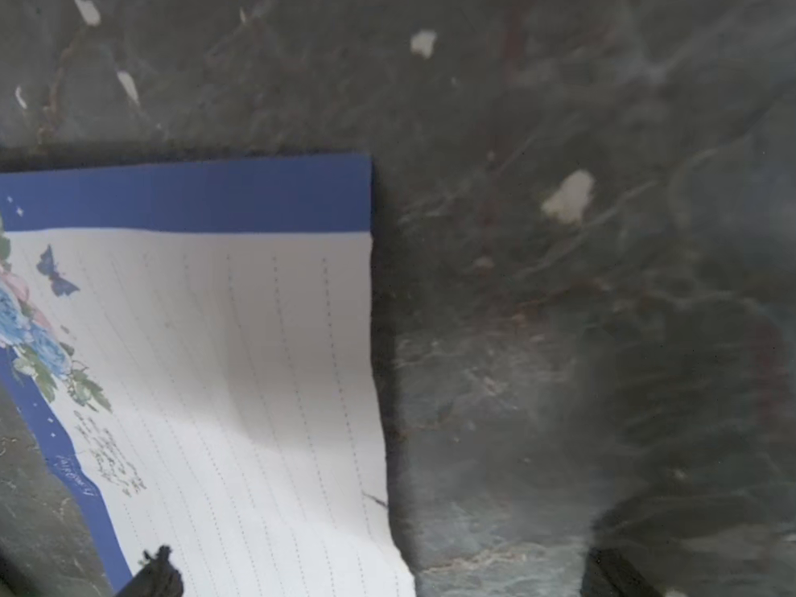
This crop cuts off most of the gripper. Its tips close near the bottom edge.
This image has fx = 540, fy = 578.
1. I'd like the distance from the camera to the letter paper located at (247, 429). No need to be exact.
The depth is 12 cm.
2. You're looking through the wrist camera. How would you move to aim straight at the letter paper located at (247, 429)? No need to be exact.
3 cm left and 1 cm up, then it's aligned.
